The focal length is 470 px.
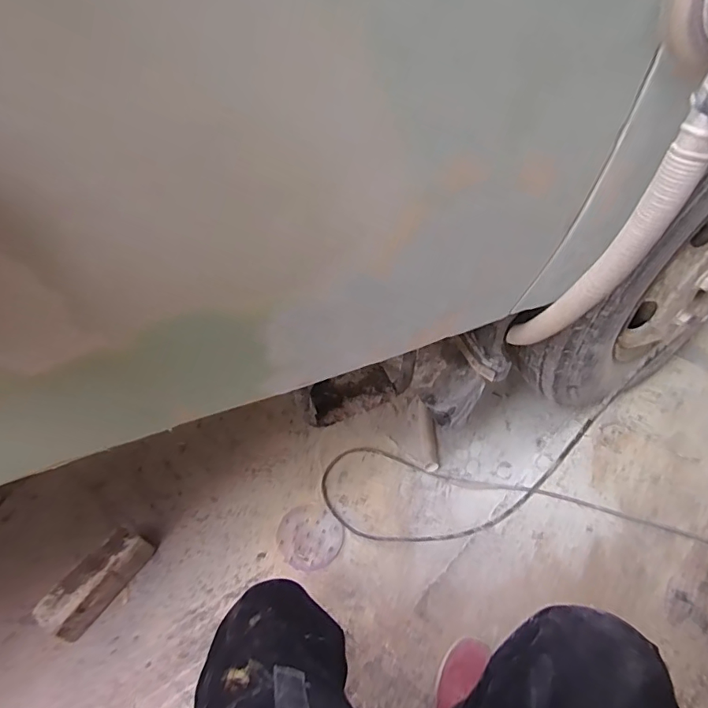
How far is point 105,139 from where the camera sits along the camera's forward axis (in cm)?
30.7

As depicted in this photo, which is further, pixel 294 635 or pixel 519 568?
pixel 519 568

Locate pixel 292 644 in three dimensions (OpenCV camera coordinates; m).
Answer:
(-0.084, 0.394, 0.642)

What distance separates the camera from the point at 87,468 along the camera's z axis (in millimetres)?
1193

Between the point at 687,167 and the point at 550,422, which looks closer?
the point at 687,167

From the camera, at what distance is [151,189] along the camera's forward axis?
1.098 ft

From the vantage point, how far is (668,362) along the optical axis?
3.798 feet

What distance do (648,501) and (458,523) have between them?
0.402 meters

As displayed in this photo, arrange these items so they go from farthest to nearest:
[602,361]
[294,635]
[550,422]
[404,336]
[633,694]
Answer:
[550,422] > [602,361] > [294,635] > [404,336] > [633,694]

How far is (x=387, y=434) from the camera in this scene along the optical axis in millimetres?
1154

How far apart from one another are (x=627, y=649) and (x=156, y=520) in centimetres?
99.3

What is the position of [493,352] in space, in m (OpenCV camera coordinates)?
(0.231, -0.003, 0.783)

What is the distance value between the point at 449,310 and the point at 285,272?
23.1 cm

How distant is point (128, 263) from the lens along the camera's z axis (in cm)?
35.9

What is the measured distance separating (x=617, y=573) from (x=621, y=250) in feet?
2.389

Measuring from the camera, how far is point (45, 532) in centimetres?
112.5

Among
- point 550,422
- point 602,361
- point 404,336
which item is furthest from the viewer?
point 550,422

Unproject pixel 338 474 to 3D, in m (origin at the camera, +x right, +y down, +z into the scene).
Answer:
(-0.036, 0.280, 1.105)

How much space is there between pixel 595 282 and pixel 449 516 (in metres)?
0.641

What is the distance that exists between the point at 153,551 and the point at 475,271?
0.944 m

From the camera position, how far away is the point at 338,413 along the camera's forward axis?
2.455 feet

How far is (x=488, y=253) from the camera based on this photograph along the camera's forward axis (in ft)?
1.643

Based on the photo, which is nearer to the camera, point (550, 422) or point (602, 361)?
point (602, 361)
